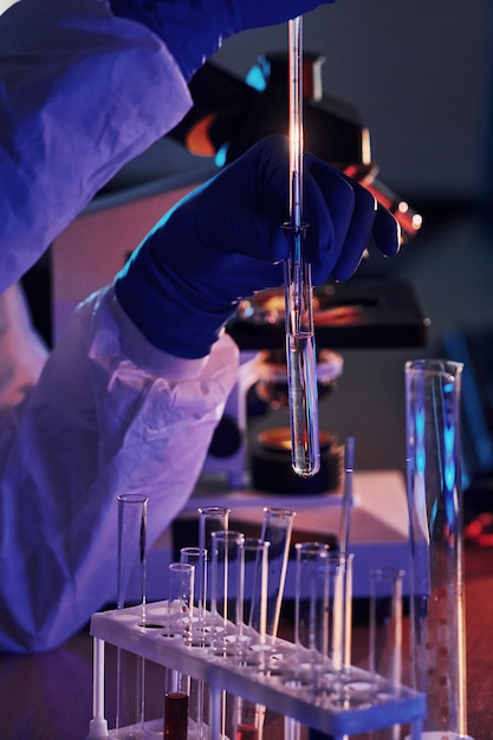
Find the depth of the empty glass test tube seen at (277,559). Answer in cm. Use a full sentence. -> The image puts the empty glass test tube seen at (277,559) at a depth of 93 cm.
